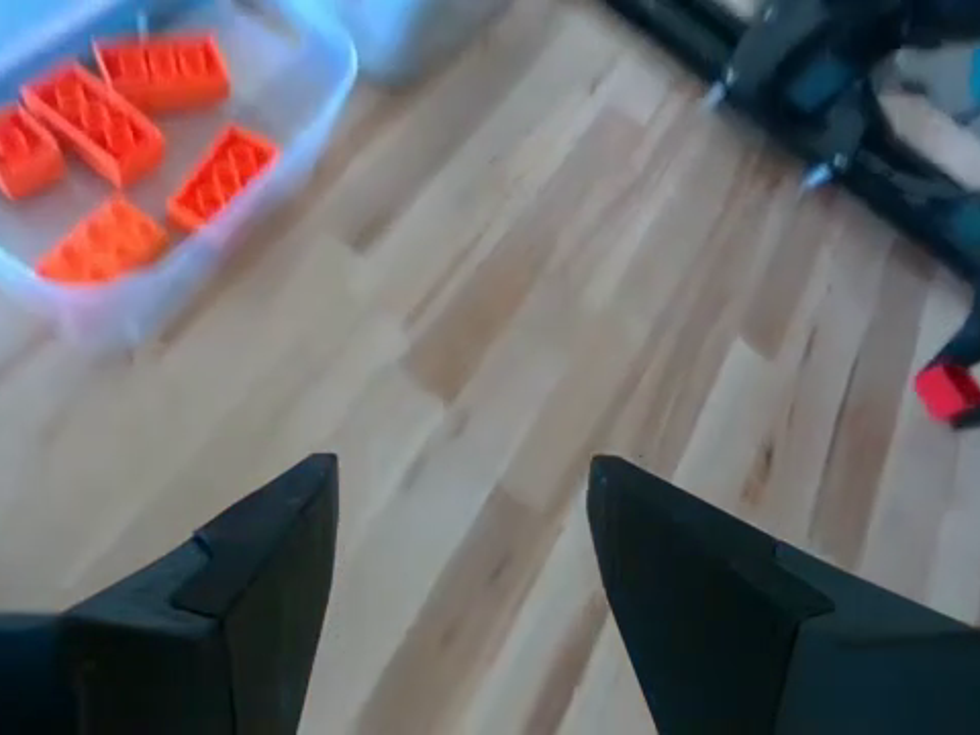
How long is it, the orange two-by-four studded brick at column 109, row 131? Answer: 6.9 cm
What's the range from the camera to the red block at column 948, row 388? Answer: 42.9 cm
